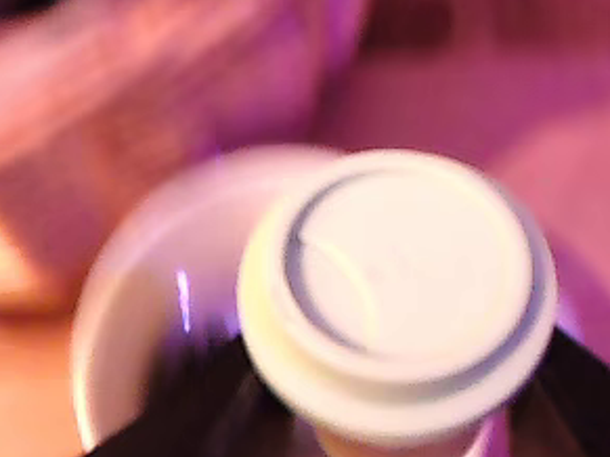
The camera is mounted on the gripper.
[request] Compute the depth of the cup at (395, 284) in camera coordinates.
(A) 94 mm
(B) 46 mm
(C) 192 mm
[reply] (A) 94 mm
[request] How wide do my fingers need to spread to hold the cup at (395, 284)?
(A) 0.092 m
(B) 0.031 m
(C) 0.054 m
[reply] (B) 0.031 m
